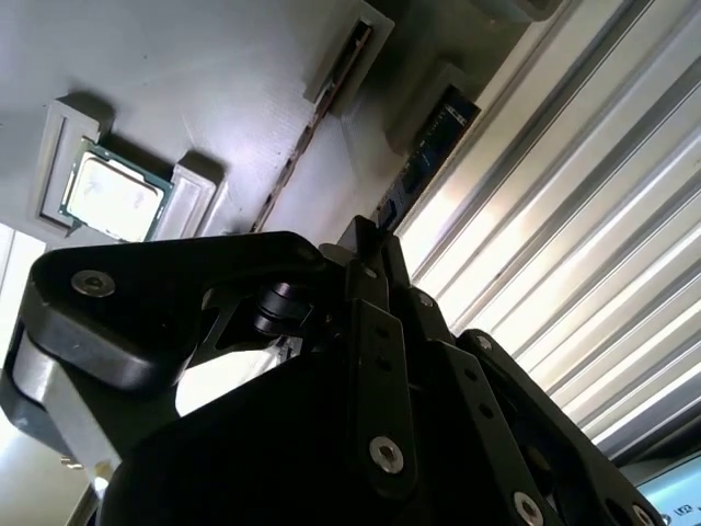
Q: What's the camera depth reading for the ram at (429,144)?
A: around 0.139 meters
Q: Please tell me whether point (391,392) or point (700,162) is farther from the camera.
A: point (700,162)
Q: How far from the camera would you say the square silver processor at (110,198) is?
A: around 0.174 meters
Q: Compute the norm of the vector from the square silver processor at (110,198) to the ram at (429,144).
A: around 0.128 meters
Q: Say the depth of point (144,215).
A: around 0.178 meters
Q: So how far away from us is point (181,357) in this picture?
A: around 0.071 meters
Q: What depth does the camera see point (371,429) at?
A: around 0.065 meters
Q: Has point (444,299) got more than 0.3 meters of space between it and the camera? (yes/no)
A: no
